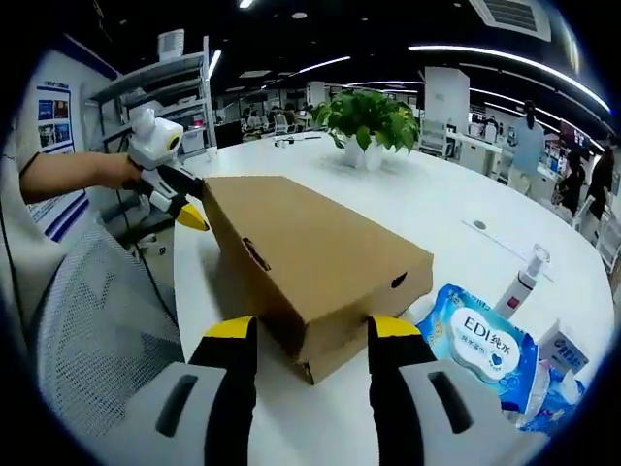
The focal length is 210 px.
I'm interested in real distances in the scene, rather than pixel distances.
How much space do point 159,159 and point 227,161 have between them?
81.7 centimetres

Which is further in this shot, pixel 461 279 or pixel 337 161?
pixel 337 161

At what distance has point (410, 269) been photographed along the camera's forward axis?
0.447 feet

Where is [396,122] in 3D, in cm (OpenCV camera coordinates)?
(25.7, -32.4, 52.1)

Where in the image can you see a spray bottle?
(519,286)

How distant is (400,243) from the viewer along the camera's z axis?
17.6cm

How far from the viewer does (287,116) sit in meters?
5.08

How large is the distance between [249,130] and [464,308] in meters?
6.65

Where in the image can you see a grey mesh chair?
(92,320)

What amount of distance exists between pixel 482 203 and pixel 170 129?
2.490 feet

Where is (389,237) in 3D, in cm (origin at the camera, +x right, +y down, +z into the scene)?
(7.3, 0.7, 18.3)

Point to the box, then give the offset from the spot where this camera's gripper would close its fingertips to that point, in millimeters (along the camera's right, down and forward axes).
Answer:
[310,257], offset (-12, -37, 4)

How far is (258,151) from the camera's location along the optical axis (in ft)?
3.57

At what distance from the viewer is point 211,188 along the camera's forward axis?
0.792ft

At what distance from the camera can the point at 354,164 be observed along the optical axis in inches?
27.58

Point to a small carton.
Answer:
(568, 354)

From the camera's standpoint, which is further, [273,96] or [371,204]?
[273,96]

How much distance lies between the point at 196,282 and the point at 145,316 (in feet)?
0.35

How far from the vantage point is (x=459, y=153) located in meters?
2.52

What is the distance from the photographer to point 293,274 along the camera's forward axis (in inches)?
4.51

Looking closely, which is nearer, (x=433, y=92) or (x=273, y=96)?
(x=433, y=92)
